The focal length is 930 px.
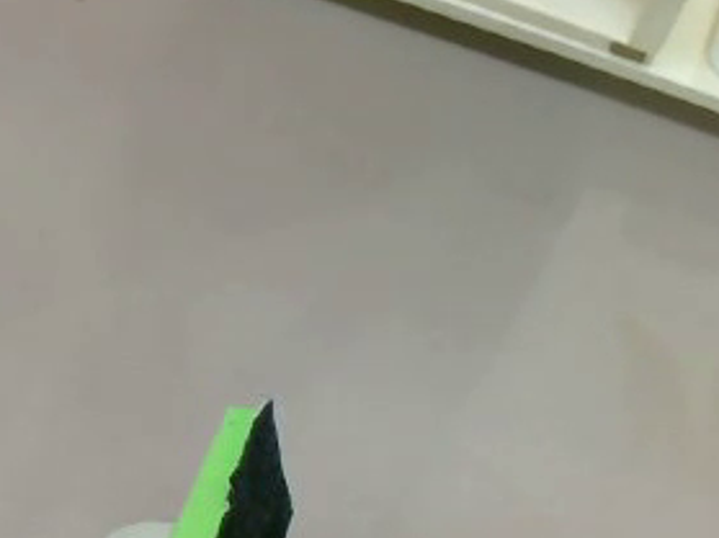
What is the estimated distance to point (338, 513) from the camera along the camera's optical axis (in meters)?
0.49

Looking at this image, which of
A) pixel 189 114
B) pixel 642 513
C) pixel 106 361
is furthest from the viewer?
pixel 189 114

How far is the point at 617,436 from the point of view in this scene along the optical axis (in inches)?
19.57

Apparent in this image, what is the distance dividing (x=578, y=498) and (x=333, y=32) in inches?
12.36

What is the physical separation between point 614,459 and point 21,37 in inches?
17.76

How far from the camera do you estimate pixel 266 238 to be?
536 mm

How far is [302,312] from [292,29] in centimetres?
17.9

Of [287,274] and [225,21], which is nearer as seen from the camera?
[287,274]

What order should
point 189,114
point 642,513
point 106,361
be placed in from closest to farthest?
point 642,513 < point 106,361 < point 189,114

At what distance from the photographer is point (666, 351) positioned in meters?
0.51

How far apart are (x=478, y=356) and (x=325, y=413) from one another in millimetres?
89

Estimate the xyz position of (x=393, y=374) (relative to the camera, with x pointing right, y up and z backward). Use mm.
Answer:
(18, -58, -512)

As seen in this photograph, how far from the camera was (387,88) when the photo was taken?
557 millimetres

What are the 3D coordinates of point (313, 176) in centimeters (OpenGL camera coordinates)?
(-2.8, 5.4, -54.5)

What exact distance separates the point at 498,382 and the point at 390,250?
0.315ft

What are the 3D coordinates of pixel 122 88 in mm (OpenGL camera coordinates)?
(-150, 109, -565)

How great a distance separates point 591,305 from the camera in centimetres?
51.7

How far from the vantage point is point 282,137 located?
55.2 cm

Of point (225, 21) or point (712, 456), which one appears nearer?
point (712, 456)

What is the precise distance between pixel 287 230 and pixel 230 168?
5.2 cm

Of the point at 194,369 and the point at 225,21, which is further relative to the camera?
the point at 225,21

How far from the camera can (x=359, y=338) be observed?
1.701 ft

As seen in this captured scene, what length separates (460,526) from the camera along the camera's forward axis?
489 mm
